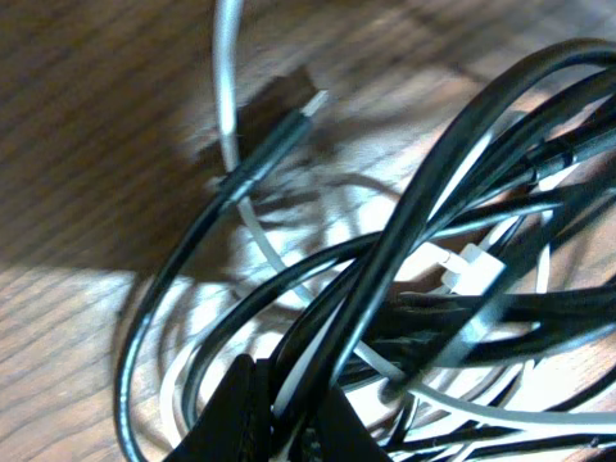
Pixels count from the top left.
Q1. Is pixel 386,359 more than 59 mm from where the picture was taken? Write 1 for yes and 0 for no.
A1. 1

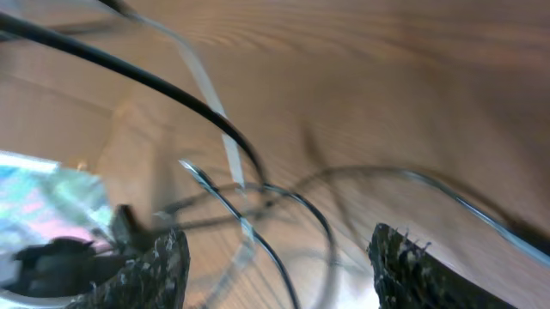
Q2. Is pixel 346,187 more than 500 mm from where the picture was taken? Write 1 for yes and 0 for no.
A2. 0

